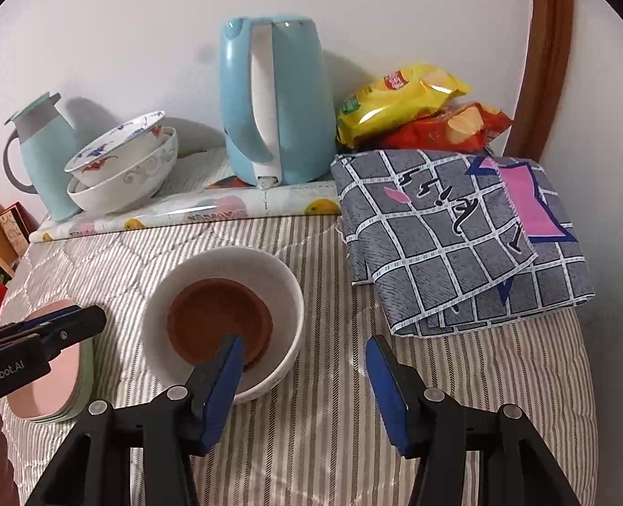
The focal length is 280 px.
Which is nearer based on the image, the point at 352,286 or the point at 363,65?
the point at 352,286

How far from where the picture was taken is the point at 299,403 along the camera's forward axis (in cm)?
18.9

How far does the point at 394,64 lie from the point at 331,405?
44.4 centimetres

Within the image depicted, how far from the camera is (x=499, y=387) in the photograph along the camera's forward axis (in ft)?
0.578

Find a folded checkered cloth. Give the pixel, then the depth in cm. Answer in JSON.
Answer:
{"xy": [457, 237], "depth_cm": 22.6}

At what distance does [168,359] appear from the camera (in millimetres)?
169

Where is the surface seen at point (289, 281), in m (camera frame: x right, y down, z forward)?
(-0.015, 0.019, 0.192)

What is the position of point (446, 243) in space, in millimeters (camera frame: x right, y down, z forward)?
(114, -9, 218)

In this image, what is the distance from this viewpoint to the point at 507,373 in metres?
0.182

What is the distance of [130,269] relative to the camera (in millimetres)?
286

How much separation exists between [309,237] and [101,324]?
0.212 m

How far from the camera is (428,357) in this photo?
0.203 meters

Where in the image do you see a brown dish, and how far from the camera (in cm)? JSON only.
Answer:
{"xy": [213, 318], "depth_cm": 19.4}

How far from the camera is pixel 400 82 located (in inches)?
11.83

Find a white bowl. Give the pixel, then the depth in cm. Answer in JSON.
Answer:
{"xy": [285, 291], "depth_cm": 19.6}

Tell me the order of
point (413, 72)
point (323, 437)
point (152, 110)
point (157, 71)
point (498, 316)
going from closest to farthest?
point (323, 437)
point (498, 316)
point (413, 72)
point (157, 71)
point (152, 110)

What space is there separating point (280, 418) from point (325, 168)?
278mm

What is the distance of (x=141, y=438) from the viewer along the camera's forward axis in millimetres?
57

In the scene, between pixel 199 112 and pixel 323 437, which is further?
pixel 199 112

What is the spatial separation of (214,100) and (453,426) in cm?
47.9

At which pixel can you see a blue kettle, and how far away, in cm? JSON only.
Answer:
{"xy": [272, 92], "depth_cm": 24.4}
